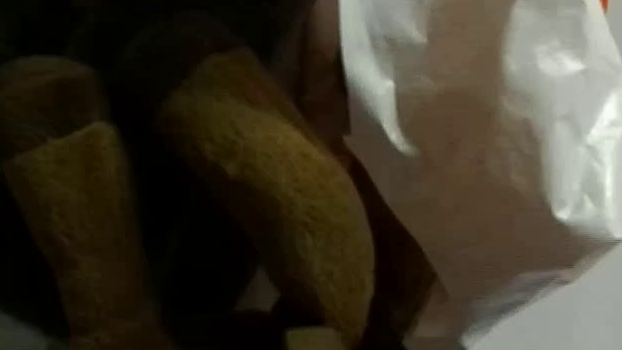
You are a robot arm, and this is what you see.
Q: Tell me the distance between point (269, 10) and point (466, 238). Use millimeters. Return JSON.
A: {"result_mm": 79}
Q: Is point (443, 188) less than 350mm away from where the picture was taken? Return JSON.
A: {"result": true}
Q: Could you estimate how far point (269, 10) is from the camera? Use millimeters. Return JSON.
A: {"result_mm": 190}
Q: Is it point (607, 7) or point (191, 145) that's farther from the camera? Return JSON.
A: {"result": "point (607, 7)"}
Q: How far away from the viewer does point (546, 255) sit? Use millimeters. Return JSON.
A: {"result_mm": 143}
